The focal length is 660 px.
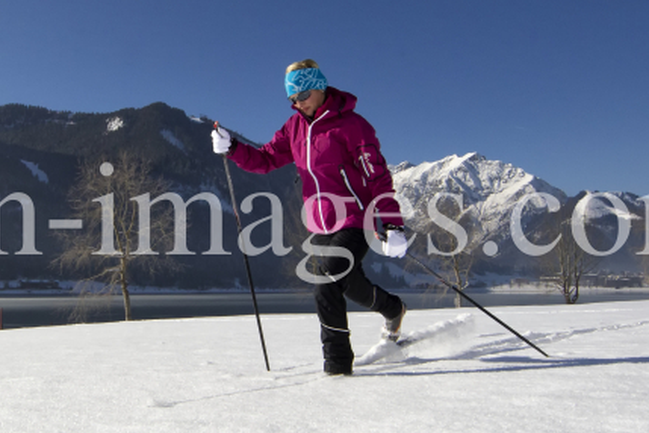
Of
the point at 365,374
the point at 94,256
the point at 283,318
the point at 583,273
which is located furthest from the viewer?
the point at 583,273

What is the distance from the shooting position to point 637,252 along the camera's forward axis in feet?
133

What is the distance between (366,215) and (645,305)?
8.39 metres

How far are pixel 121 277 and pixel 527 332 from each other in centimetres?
2079

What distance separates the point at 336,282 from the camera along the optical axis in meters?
3.84

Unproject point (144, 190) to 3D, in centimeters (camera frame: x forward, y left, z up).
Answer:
(2611, 750, 106)

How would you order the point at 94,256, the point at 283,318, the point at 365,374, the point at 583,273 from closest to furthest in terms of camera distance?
1. the point at 365,374
2. the point at 283,318
3. the point at 94,256
4. the point at 583,273

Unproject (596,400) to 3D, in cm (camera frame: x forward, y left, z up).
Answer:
(250, -92, -65)

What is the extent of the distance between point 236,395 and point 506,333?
10.1ft

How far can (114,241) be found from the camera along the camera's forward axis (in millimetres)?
24608

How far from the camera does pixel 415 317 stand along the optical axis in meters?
7.57

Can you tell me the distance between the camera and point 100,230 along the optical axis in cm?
2564

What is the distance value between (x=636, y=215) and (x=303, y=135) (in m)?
37.0

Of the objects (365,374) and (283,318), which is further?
(283,318)

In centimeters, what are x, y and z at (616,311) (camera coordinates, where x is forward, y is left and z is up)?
(880, -344, -117)

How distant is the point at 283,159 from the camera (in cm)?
452

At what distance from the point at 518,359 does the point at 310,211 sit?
55.4 inches

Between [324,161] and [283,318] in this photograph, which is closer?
[324,161]

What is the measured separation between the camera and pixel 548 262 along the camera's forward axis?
5101 cm

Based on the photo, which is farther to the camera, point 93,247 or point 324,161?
point 93,247

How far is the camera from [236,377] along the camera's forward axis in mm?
3261

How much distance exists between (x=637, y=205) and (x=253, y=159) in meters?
56.5

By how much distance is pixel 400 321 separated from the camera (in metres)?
4.23
